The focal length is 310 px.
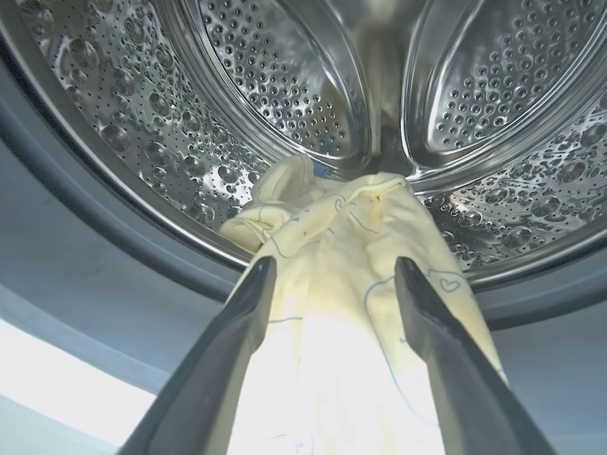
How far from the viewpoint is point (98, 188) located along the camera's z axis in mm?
180

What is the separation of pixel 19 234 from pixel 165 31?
0.298 metres

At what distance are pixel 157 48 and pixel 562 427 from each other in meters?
0.428

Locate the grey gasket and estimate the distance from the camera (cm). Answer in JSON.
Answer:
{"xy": [26, 208], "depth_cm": 14.8}

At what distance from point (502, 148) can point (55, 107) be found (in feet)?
1.343

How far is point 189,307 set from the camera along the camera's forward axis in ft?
0.589

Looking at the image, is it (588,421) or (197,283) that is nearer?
(588,421)

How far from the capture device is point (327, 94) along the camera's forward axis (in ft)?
1.320

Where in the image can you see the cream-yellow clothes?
(336,220)

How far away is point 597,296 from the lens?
110mm

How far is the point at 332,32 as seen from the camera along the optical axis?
355 millimetres

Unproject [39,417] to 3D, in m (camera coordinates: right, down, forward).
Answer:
(-0.157, 0.113, 0.193)

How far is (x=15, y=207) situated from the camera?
14.3 cm

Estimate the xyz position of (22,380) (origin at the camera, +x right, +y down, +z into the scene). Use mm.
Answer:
(-162, 88, 188)

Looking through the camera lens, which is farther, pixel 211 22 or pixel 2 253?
pixel 211 22

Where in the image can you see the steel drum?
[501, 95]

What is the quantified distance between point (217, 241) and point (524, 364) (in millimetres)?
184

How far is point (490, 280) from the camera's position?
0.152 meters

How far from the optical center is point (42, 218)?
0.501 ft
